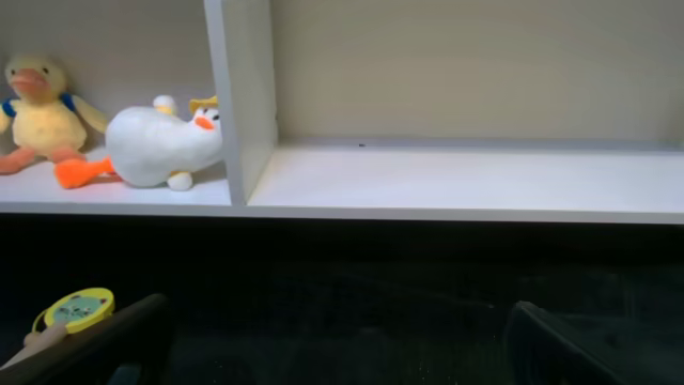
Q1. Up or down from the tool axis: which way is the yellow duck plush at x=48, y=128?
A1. Down

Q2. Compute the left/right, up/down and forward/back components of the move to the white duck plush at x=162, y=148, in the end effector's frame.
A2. Left by 15.7 cm, down by 3.2 cm, forward by 20.8 cm

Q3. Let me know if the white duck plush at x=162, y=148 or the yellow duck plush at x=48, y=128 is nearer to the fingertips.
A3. The white duck plush

